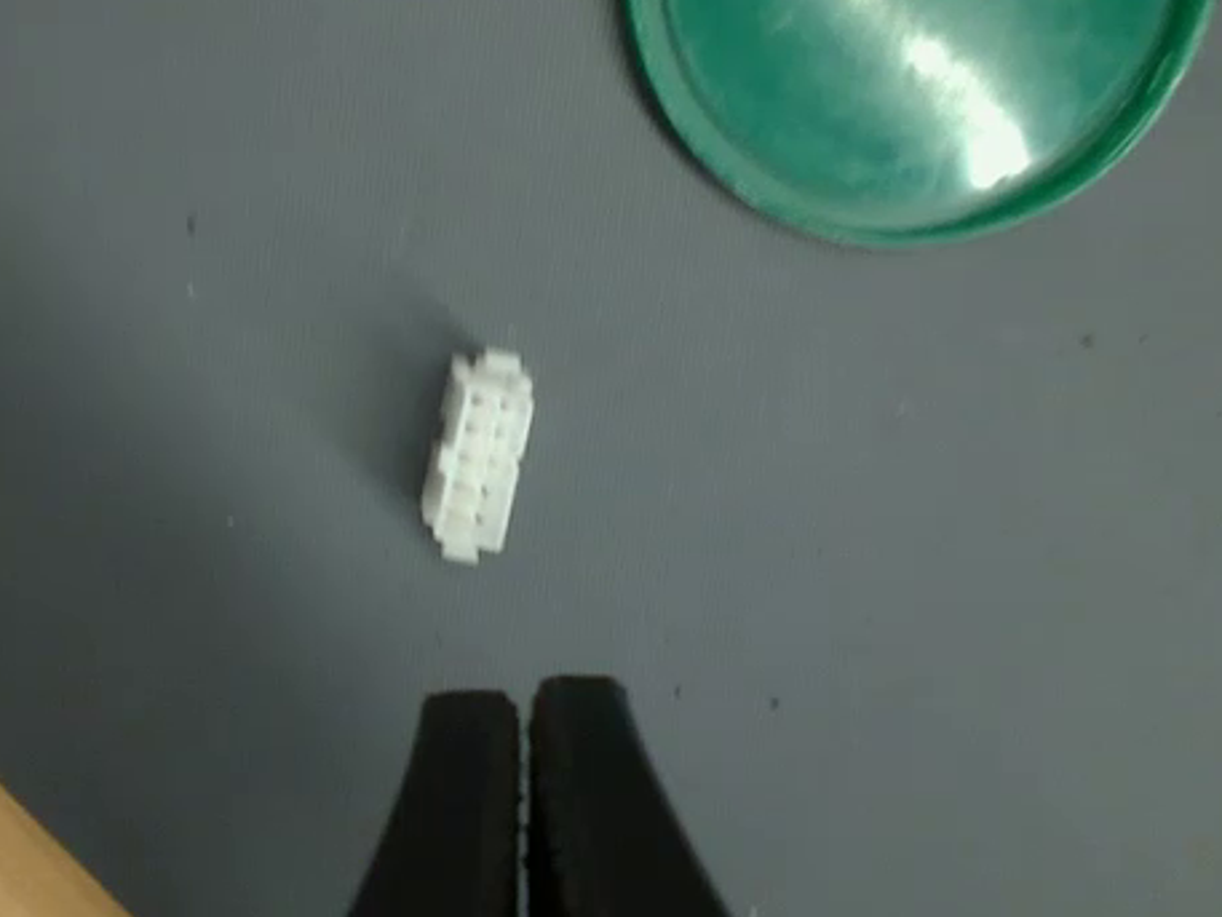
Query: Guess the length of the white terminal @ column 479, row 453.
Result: 3.1 cm.
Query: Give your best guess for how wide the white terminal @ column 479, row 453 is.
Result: 1.3 cm.
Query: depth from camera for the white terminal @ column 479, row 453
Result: 22.9 cm.
